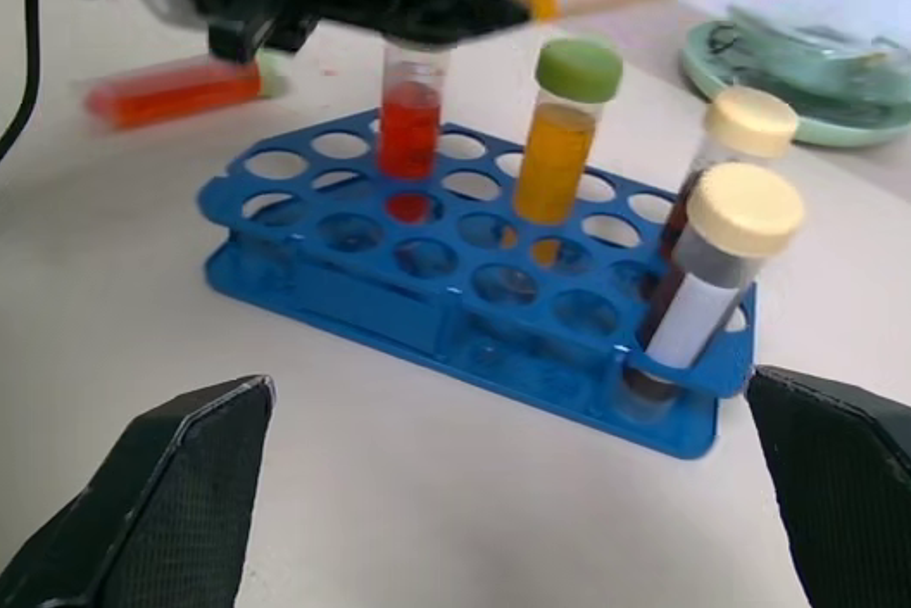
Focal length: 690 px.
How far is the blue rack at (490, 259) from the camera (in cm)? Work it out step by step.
Physical size ≈ 23.9 cm
Endpoints: (230, 165), (751, 353)
Apparent size = √((751 - 230)² + (353 - 165)²) = 554 px
Distance = focal length · physical size / apparent size = 690 · 23.9 / 554 = 29.8 cm
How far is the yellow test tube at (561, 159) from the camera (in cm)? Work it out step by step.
Physical size ≈ 7.9 cm
Endpoints: (548, 225), (585, 41)
Apparent size = √((585 - 548)² + (225 - 41)²) = 188 px
Distance = focal length · physical size / apparent size = 690 · 7.9 / 188 = 29.0 cm
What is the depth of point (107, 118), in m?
0.39
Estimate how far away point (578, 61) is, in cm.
26.9
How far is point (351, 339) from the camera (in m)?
0.30
